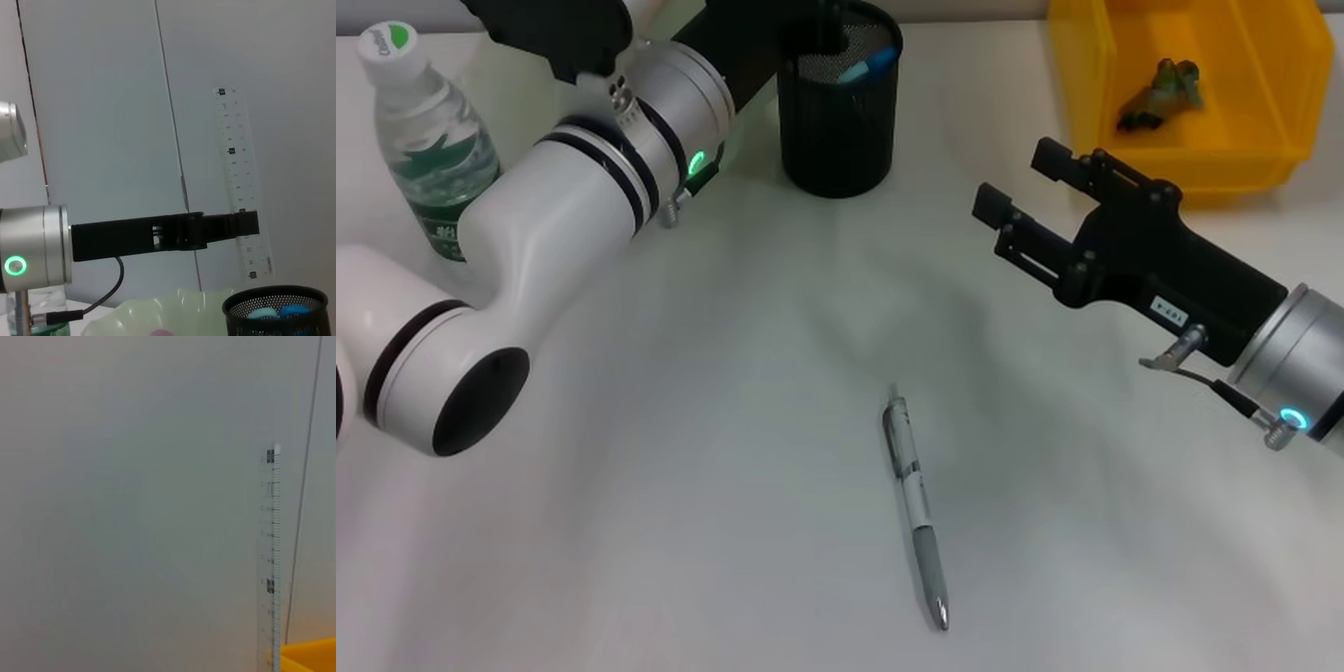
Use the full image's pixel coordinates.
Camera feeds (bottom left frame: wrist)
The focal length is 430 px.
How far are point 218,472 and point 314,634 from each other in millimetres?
206

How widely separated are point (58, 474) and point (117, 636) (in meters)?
0.125

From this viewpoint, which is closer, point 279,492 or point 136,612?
point 136,612

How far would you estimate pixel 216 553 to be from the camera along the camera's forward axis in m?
0.351

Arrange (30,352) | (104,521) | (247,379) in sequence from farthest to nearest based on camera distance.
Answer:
1. (247,379)
2. (104,521)
3. (30,352)

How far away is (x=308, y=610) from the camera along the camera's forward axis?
422 millimetres

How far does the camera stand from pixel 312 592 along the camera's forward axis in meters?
0.423

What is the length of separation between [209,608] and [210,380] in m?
0.182

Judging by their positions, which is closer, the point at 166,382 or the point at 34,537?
the point at 34,537

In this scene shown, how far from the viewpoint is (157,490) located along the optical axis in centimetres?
31.3

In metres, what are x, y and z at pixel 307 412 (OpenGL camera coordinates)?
(0.126, 0.083, -0.394)

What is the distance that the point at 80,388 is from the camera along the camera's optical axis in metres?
0.274

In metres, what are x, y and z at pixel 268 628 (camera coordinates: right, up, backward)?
(0.091, -0.114, -0.393)

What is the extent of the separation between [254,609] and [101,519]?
0.564 feet

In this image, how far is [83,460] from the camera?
28.0 cm

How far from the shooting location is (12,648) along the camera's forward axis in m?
0.266

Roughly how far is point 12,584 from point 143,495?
107mm

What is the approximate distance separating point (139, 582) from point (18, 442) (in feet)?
0.430

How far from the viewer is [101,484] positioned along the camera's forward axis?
28.8cm

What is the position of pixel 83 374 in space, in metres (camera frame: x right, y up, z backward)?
(-0.055, 0.083, -0.275)

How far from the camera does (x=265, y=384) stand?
36.2 cm

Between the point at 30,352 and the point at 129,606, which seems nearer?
the point at 30,352

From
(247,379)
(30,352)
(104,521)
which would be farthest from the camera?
(247,379)
